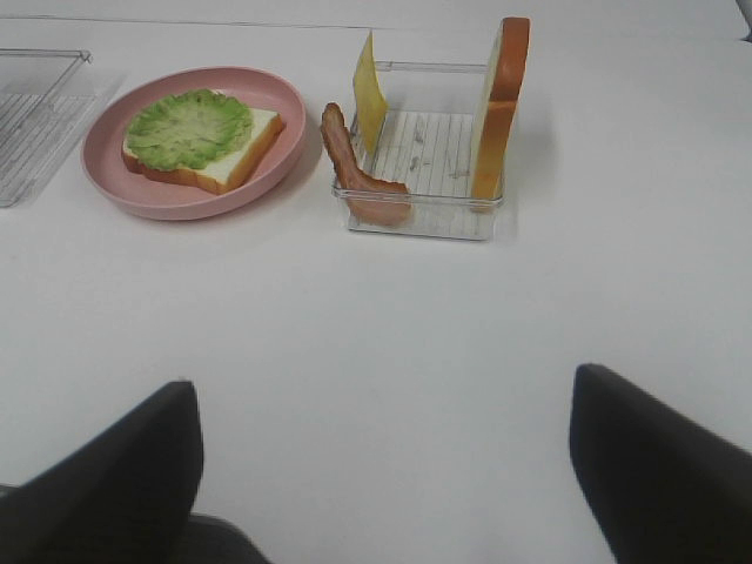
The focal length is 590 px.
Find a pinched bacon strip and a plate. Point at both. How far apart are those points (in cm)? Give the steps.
Pinched bacon strip: at (390, 214), depth ≈ 46.6 cm
Plate: at (136, 194), depth ≈ 52.4 cm
Difference in the image plane ≈ 22.5 cm
Depth difference = 52.4 − 46.6 = 5.8 cm
Straight-line distance = √(difference in the image plane² + depth difference²) = √(22.5² + 5.8²) = 23.2 cm
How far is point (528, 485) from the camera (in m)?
0.347
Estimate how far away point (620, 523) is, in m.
0.101
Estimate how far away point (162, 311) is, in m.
0.446
